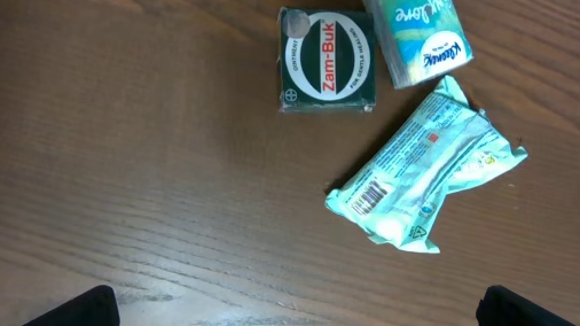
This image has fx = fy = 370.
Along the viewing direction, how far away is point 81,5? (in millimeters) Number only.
246
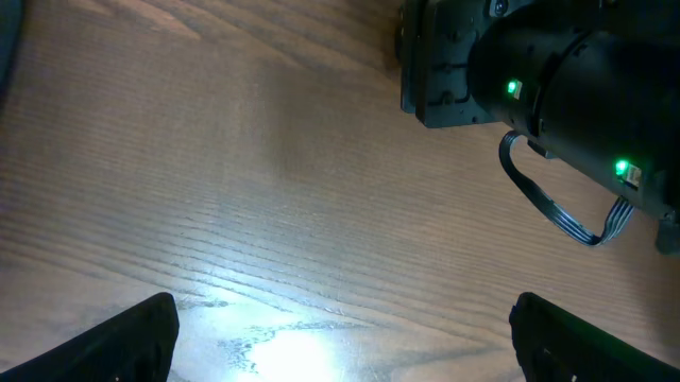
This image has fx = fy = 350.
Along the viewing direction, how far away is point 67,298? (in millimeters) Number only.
241
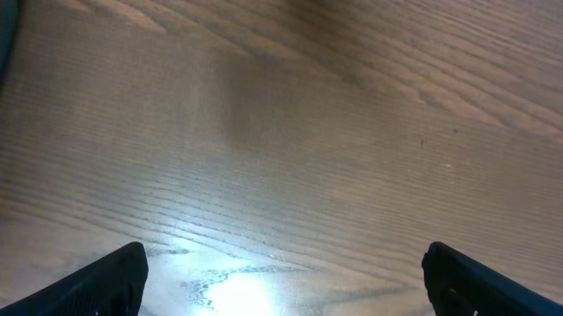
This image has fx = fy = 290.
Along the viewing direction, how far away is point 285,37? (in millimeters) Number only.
261
